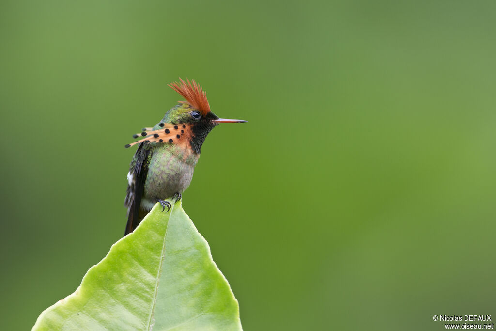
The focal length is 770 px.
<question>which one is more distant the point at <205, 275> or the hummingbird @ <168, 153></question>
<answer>the hummingbird @ <168, 153></answer>
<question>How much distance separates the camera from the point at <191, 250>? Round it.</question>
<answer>Depth: 16 cm.</answer>
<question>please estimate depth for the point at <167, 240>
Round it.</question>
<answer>Roughly 16 cm from the viewpoint.</answer>
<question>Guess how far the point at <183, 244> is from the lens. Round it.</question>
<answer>Estimated at 16 cm.</answer>
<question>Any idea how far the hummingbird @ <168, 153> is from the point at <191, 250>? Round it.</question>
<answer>About 13 cm apart.</answer>
